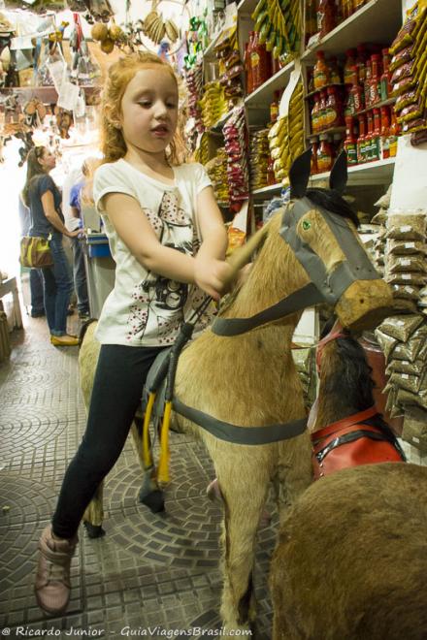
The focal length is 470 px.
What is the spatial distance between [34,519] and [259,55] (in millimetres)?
3204

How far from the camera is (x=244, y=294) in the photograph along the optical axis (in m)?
1.22

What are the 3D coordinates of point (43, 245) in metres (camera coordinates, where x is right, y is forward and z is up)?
(-1.89, 5.21, 0.82)

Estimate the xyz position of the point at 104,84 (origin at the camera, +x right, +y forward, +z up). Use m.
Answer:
(-0.35, 1.51, 0.76)

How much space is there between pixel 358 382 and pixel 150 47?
6152mm

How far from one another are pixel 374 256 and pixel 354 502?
131cm

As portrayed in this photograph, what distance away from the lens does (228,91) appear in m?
3.72

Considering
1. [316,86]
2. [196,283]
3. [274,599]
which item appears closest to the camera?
[274,599]

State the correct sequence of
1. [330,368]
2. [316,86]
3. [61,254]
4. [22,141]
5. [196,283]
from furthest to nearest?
[22,141] > [61,254] > [316,86] > [330,368] > [196,283]

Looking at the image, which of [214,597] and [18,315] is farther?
[18,315]

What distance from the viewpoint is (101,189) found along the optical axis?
1.37m

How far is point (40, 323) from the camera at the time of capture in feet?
22.5

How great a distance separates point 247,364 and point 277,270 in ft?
0.86

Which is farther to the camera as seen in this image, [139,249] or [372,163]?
[372,163]

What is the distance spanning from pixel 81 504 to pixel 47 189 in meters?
4.54

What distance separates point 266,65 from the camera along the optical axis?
3311 millimetres

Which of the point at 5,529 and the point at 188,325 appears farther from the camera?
the point at 5,529

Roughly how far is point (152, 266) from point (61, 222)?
4.55 m

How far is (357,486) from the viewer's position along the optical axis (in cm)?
94

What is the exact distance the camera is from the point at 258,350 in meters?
1.22

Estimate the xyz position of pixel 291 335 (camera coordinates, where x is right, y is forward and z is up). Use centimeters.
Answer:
(20, 123, -4)

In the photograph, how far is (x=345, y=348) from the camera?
5.32 feet

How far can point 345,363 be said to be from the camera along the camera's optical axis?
5.27 feet
